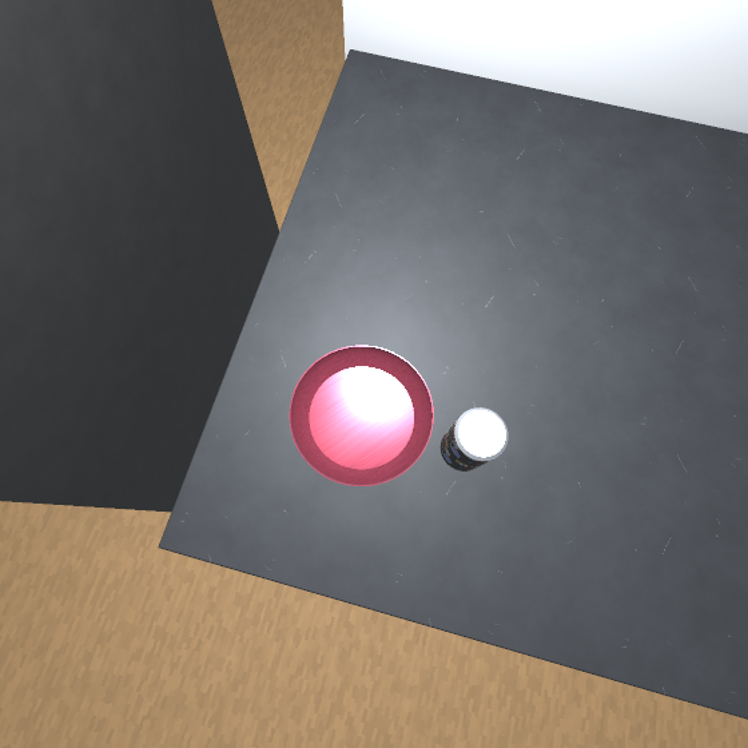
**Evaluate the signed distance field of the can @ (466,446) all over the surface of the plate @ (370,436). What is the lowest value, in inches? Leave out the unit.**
0.7

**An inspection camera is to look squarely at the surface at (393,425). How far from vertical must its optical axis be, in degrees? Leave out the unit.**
0

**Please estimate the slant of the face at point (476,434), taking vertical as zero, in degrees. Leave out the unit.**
90

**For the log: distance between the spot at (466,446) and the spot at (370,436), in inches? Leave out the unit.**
6.6

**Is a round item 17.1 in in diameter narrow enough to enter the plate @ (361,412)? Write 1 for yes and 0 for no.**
0

